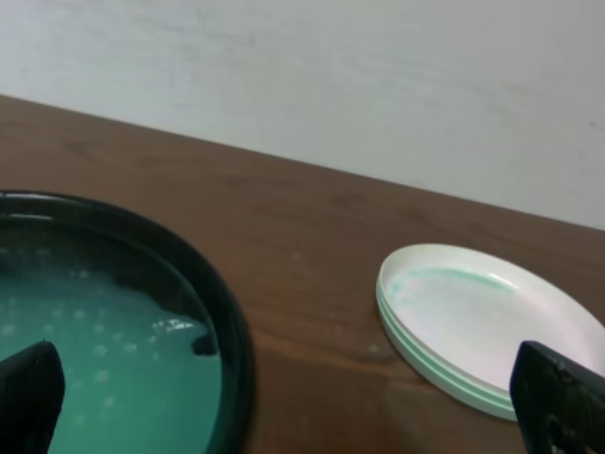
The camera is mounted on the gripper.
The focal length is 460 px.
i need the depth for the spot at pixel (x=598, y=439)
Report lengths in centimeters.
Around 7.4 cm
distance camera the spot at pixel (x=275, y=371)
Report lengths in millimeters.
Around 315 mm
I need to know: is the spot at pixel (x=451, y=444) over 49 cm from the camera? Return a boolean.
False
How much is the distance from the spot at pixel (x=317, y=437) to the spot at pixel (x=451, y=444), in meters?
Around 0.084 m
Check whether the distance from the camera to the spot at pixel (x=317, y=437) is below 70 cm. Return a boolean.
True
